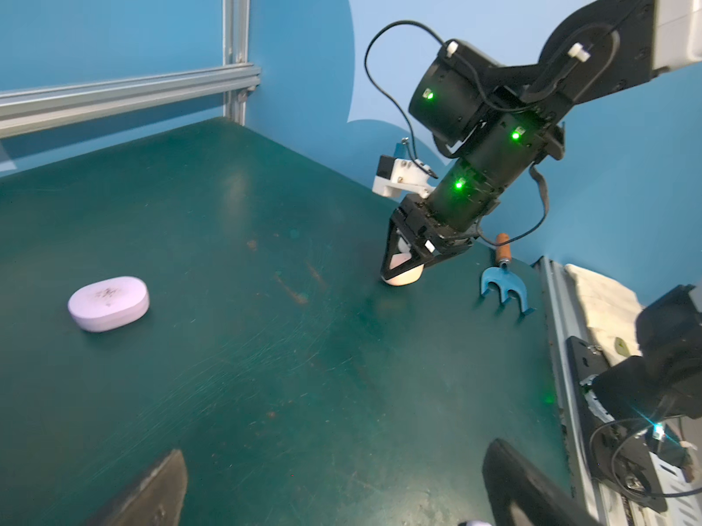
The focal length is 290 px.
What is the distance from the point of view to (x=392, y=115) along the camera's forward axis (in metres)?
0.590

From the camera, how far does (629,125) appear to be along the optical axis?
49.0cm

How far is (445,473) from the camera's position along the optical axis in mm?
256

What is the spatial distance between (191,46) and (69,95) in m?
0.257

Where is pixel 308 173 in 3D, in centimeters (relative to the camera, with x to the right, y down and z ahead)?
(-8.5, -15.8, 58.3)

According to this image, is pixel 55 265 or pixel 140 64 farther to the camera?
pixel 140 64

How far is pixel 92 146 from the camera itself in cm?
43.2

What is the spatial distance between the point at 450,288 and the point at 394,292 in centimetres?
10.1

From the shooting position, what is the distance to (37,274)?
10.57 inches

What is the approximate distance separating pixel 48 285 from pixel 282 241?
25.1 centimetres

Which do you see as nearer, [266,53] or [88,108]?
[88,108]

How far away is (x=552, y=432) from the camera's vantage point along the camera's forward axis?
0.327 meters

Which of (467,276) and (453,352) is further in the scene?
(467,276)

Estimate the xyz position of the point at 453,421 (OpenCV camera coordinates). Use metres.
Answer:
(0.103, 0.151, 0.296)

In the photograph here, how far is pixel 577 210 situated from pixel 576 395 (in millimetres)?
326

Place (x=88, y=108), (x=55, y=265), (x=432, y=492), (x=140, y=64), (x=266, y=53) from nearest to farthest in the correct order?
(x=432, y=492), (x=55, y=265), (x=88, y=108), (x=140, y=64), (x=266, y=53)

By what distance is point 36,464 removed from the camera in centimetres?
17.1

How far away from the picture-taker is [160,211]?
382 mm

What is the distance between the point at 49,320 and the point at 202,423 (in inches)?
6.61

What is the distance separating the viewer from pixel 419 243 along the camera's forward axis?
0.335 metres

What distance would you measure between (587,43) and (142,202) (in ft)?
1.551

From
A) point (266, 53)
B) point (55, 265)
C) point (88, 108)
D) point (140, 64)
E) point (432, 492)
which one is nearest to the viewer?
point (432, 492)

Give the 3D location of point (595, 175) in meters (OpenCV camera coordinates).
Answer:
(0.396, -0.130, 0.532)
